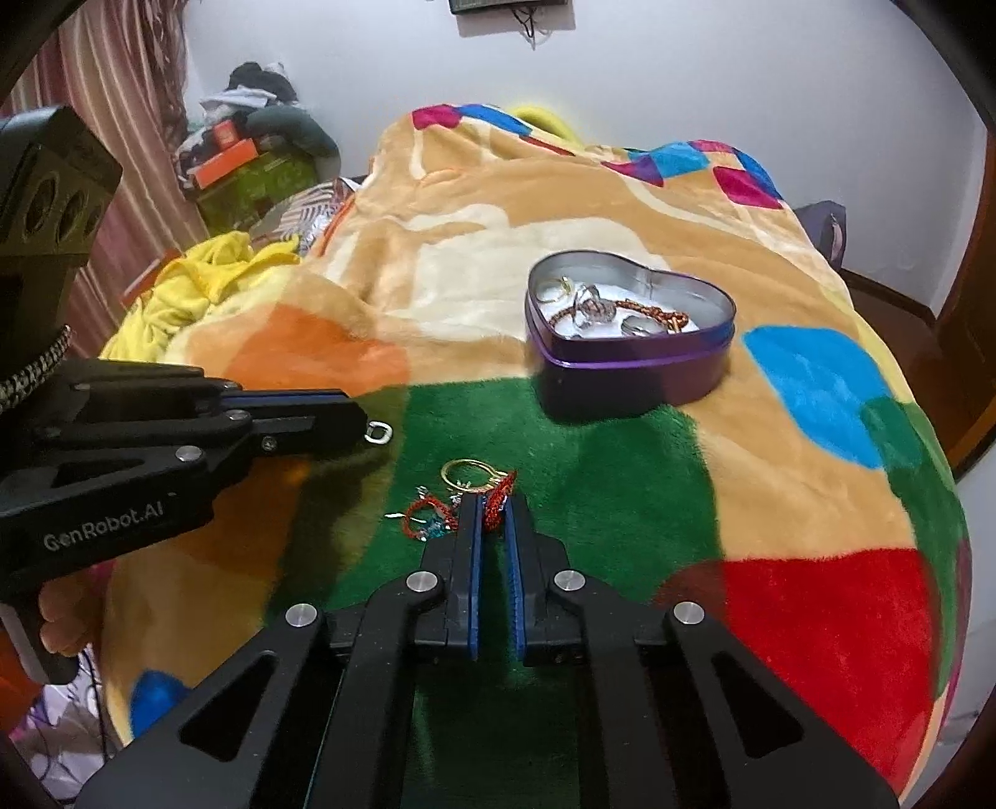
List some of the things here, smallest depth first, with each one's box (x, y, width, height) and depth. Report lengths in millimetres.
- brown beaded bracelet: [548, 299, 142, 34]; 150 mm
- silver ring: [620, 315, 47, 22]; 156 mm
- silver ring: [572, 284, 46, 46]; 168 mm
- yellow cloth: [101, 231, 199, 131]; 519 mm
- orange box: [212, 119, 28, 31]; 942 mm
- orange box: [191, 139, 67, 51]; 1039 mm
- green box: [195, 149, 123, 87]; 1191 mm

